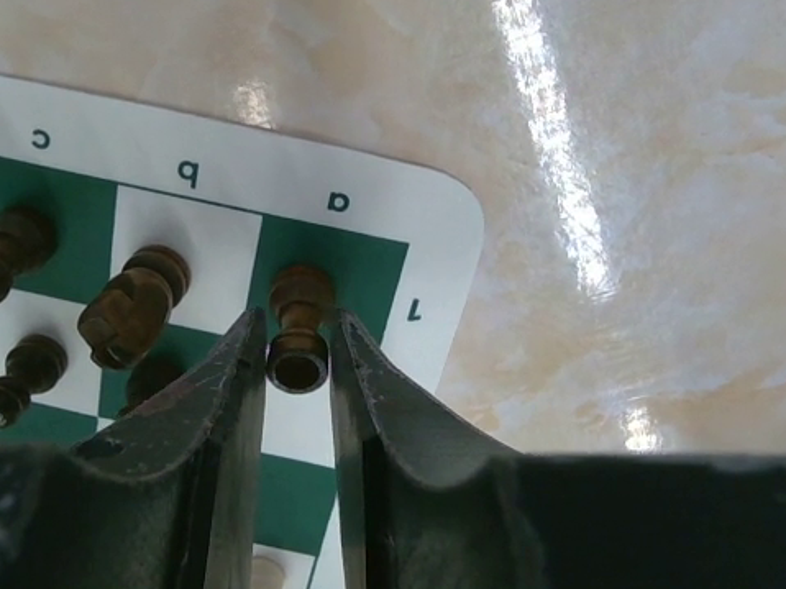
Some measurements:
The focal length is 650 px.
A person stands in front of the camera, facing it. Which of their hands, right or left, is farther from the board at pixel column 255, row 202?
left

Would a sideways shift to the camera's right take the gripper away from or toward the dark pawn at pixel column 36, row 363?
away from

